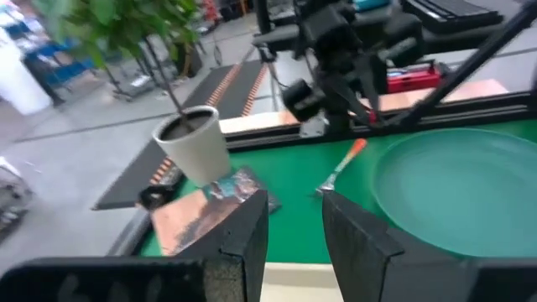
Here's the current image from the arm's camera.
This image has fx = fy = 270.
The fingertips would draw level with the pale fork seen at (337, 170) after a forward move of 15.3 inches.
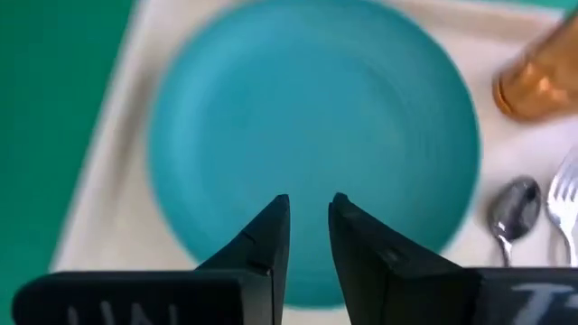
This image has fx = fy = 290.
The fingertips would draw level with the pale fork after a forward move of 4.7 inches.
